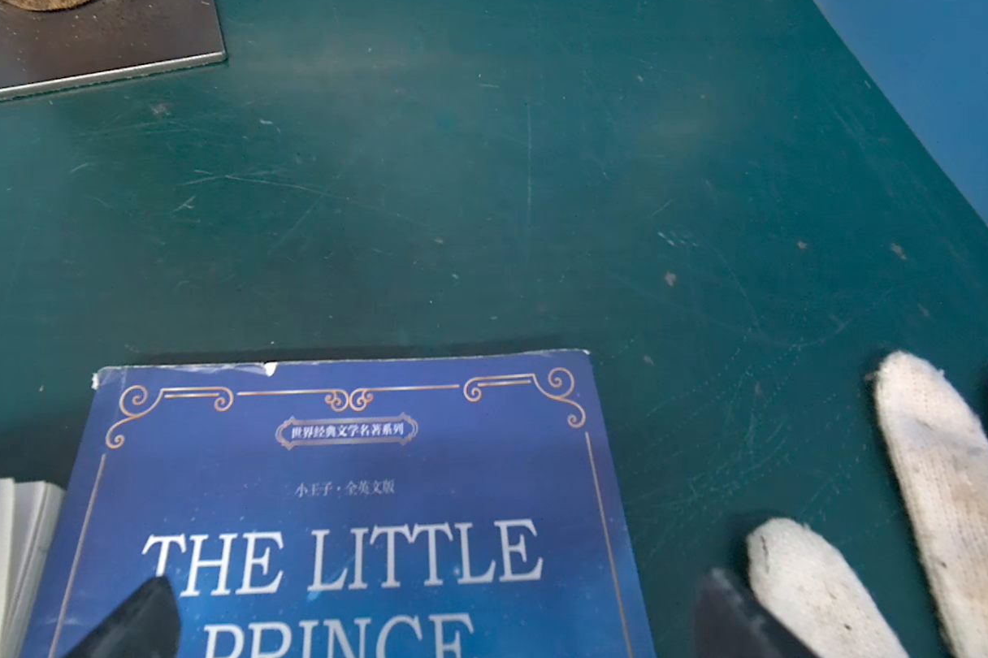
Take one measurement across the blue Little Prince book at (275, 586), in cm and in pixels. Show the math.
True span ≈ 15.7 cm
Edge pixels: (41, 586), (638, 586)
Span in pixels = 638 - 41 = 597 px
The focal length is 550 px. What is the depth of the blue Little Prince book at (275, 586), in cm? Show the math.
Depth = focal length · true span / span in pixels = 550 · 15.7 / 597 = 14.5 cm
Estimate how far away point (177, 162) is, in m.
0.228
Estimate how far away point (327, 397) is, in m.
0.171
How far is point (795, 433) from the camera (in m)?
0.183
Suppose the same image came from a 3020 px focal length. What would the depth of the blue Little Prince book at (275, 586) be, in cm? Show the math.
Depth = focal length · true span / span in pixels = 3020 · 15.7 / 597 = 79.4 cm
